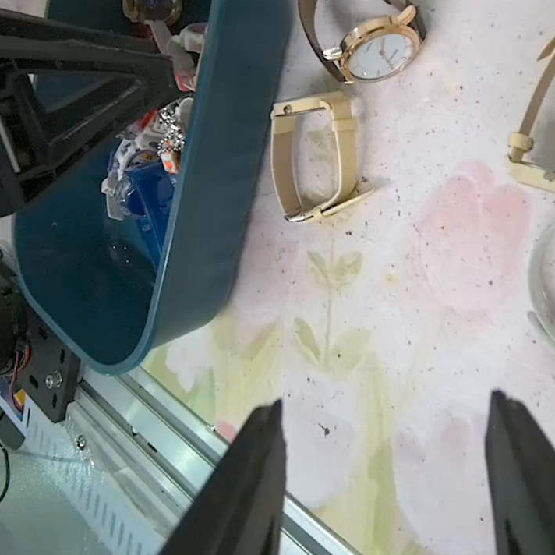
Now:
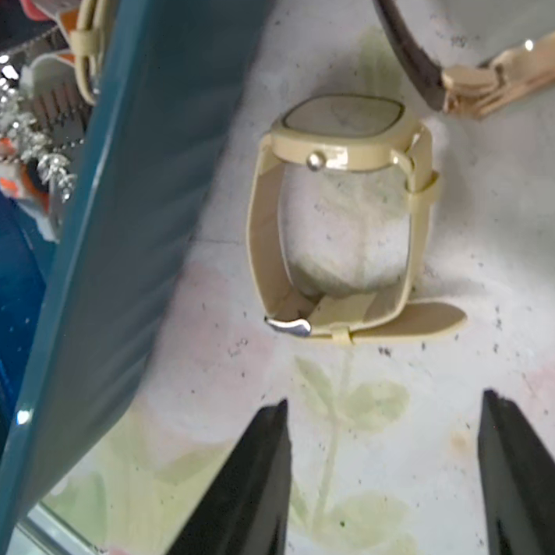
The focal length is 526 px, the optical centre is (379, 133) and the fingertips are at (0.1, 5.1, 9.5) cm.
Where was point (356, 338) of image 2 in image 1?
[326, 215]
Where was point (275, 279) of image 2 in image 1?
[291, 200]
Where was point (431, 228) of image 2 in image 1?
[360, 152]
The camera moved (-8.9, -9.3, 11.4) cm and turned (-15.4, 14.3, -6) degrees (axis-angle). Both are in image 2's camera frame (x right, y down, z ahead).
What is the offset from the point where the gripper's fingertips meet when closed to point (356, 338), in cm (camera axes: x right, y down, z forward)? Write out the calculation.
In image 1: (326, 215)
Lens distortion: small
Without the rotation = (326, 215) rotated by (15.4, -14.3, 6) degrees = (186, 59)
Parallax in y = 59 − 338 = -279 px
Pixels from centre = 59 − 133 = -74 px
Depth = (focal length × move down − pixels from centre × move ahead) ÷ parallax = (526 × (-9.3) − (-74) × 11.4) ÷ (-279) = (-4891.8 − (-843.6)) ÷ (-279) = -4048.2 ÷ (-279) = 14.5 cm
Right of the camera ≈ -0.6 cm
Down from the camera ≈ 5.3 cm
Offset = (right, down, depth) − fingertips = (-0.6, 5.3, 14.5) − (0.1, 5.1, 9.5) = (-0.7, 0.2, 5.0) cm
Would closing now pinch that exact spot? no
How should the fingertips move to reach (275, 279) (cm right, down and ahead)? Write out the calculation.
In image 1: (291, 200)
Lens distortion: small
Without the rotation = (291, 200) rotated by (15.4, -14.3, 6) degrees = (146, 39)
Parallax in y = 39 − 279 = -240 px
Pixels from centre = 39 − 133 = -94 px
Depth = (focal length × move down − pixels from centre × move ahead) ÷ parallax = (526 × (-9.3) − (-94) × 11.4) ÷ (-240) = (-4891.8 − (-1071.6)) ÷ (-240) = -3820.2 ÷ (-240) = 15.9 cm
Right of the camera ≈ -3.1 cm
Down from the camera ≈ 4.1 cm
Offset = (right, down, depth) − fingertips = (-3.1, 4.1, 15.9) − (0.1, 5.1, 9.5) = (-3.2, -1.0, 6.4) cm
Would closing now pinch that exact spot? no
